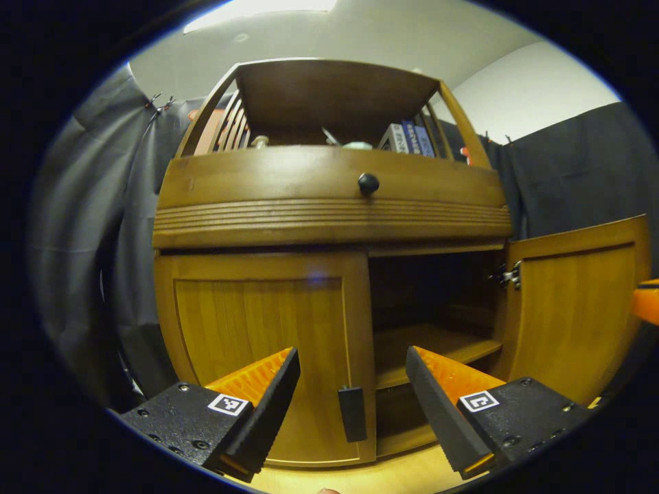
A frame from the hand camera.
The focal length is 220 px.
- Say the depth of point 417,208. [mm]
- It's 267 mm away.
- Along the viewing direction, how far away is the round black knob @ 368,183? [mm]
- The round black knob @ 368,183 sits about 250 mm away.
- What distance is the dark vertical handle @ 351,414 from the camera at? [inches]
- It's 8.8 in away.
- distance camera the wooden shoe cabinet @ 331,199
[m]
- Around 0.254 m.
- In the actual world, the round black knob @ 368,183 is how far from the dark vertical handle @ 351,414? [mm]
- Looks like 355 mm.
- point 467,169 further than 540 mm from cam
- No
